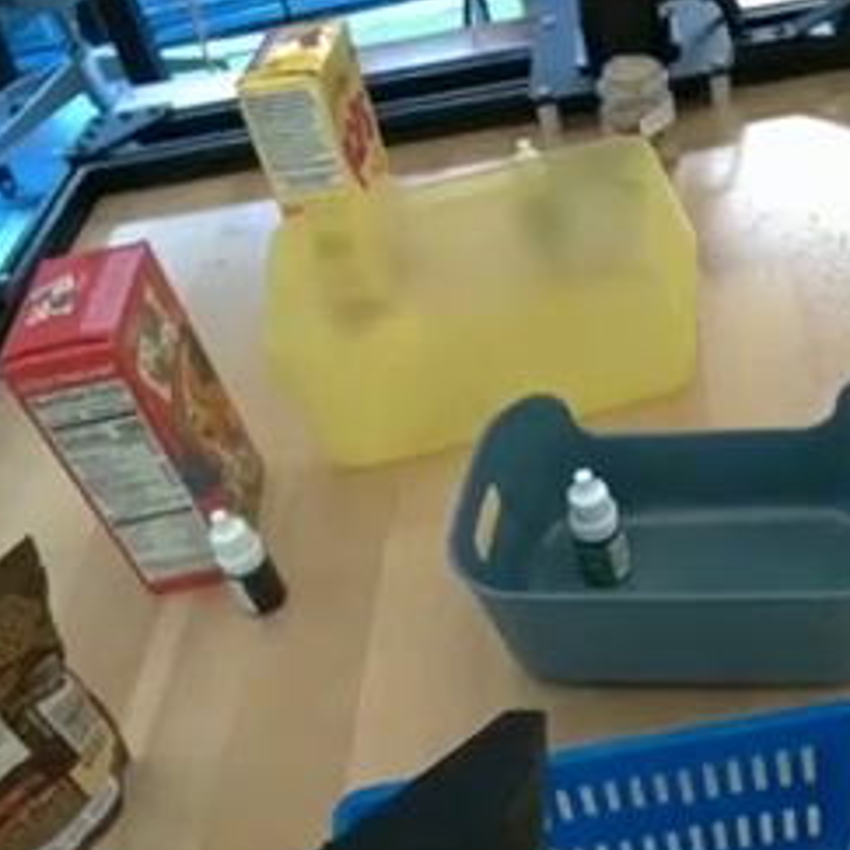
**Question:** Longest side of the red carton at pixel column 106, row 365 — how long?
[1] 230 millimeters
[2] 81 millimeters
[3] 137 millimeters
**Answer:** 3

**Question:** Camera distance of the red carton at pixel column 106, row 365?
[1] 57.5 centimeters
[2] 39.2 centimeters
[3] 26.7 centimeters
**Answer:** 2

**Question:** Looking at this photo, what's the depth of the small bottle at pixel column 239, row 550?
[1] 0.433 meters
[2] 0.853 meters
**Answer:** 1

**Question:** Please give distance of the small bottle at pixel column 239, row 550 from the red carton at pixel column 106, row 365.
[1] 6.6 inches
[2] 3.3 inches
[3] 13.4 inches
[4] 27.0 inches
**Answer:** 2

